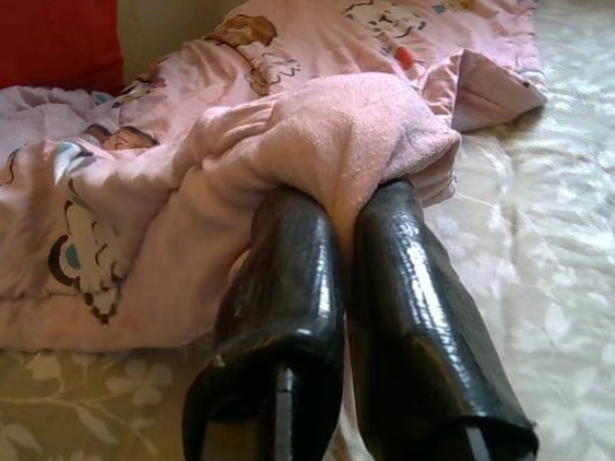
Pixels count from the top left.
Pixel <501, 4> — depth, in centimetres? 96.4 centimetres
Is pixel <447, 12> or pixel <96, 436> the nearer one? pixel <96, 436>
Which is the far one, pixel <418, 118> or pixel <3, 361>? pixel <3, 361>
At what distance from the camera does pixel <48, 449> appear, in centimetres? 35.8 centimetres
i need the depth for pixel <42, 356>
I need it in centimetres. 39.8 centimetres
